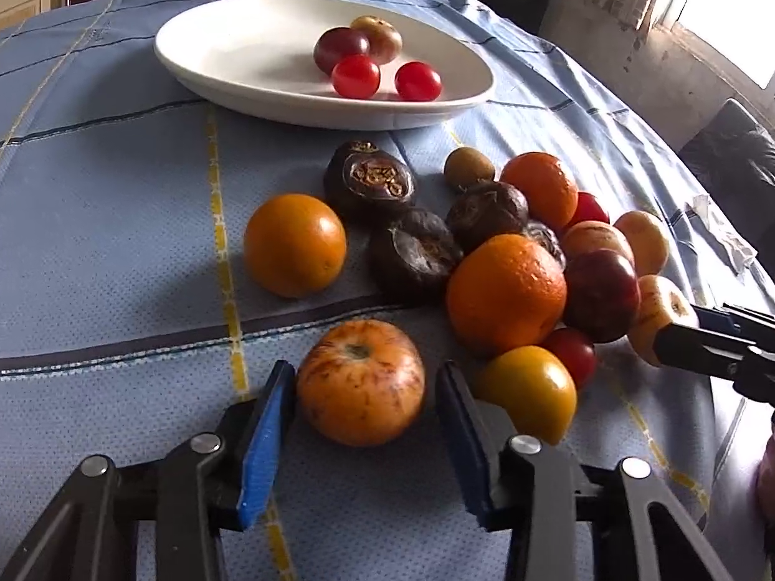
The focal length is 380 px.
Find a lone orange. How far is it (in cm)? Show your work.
Pixel: (296, 245)
Endpoints: (295, 193), (295, 299)
Apparent size = 299 − 193 = 106 px
Physical size ≈ 3.8 cm
Depth = focal length × physical size ÷ apparent size = 380 × 3.8 ÷ 106 = 13.6 cm
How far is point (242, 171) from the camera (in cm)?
18.4
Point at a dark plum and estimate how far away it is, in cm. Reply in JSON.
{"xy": [341, 44], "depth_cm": 22.6}
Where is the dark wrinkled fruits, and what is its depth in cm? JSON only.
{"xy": [414, 254], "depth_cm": 14.9}
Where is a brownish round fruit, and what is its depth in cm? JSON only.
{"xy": [380, 35], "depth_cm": 24.9}
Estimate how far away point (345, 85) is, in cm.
21.6
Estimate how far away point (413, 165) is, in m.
0.21
